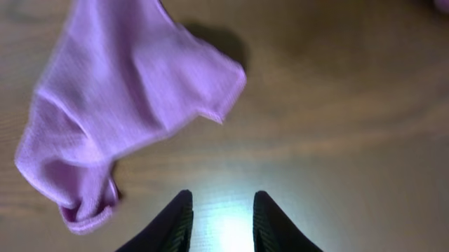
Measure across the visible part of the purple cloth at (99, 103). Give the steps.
Physical size ≈ 21.7 cm
Edge pixels: (21, 172), (185, 30)
Size in pixels = √((185 - 21)² + (172 - 30)²) = 217 px
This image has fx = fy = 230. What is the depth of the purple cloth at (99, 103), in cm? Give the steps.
Distance from the camera = focal length · physical size / size in pixels = 230 · 21.7 / 217 = 23.0 cm
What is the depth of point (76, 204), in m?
0.258
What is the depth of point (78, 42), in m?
0.239
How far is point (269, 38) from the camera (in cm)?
20.2
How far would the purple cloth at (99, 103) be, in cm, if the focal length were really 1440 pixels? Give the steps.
Distance from the camera = focal length · physical size / size in pixels = 1440 · 21.7 / 217 = 144.0 cm
